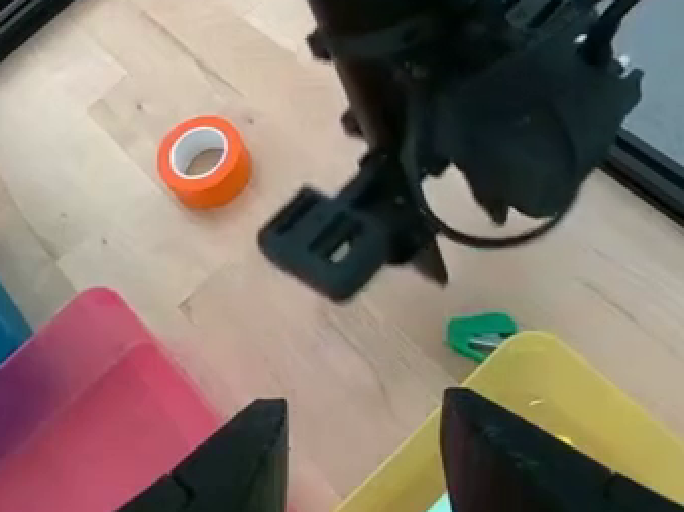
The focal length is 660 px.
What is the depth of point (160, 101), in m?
0.509
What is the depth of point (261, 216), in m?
0.449
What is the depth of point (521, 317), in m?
0.381
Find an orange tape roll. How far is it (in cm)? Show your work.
Position in the image: (208, 188)
Opposite edges: (183, 122), (224, 203)
Apparent span = sqrt((224 - 183)**2 + (203 - 122)**2) = 91 px
Real span ~ 6.6 cm
Distance = focal length * real span / apparent span = 660 * 6.6 / 91 = 47.9 cm
